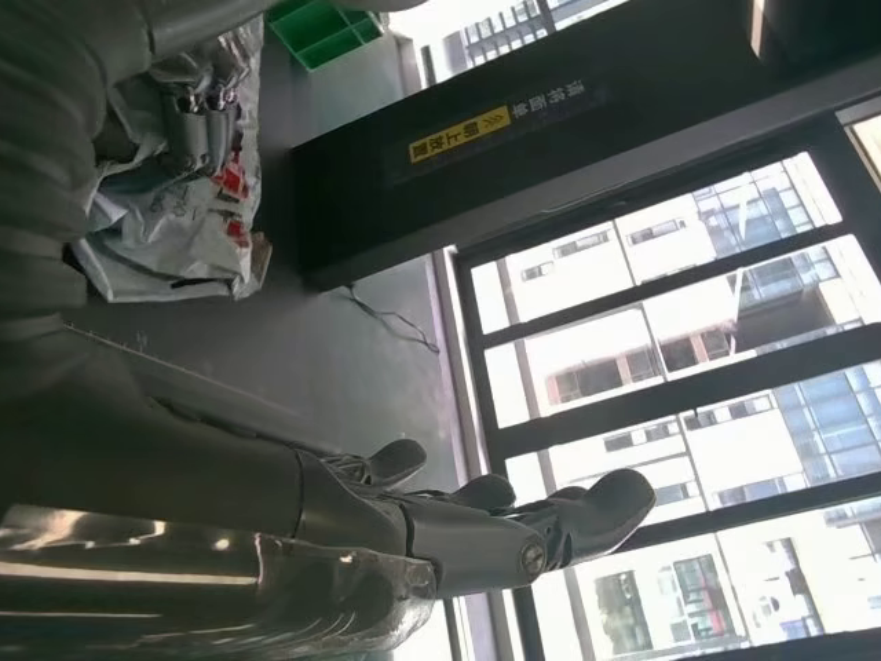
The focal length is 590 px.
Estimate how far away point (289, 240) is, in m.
0.521
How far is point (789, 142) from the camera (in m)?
3.323
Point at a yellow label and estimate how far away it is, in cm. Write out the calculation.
Pixel: (494, 120)
Opposite edges: (409, 155), (510, 114)
Size in pixels = sqrt((510 - 409)^2 + (155 - 114)^2) = 109 px
Actual size: about 9.4 cm
Depth = focal length * actual size / size in pixels = 590 * 9.4 / 109 = 50.9 cm
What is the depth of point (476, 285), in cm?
382.9
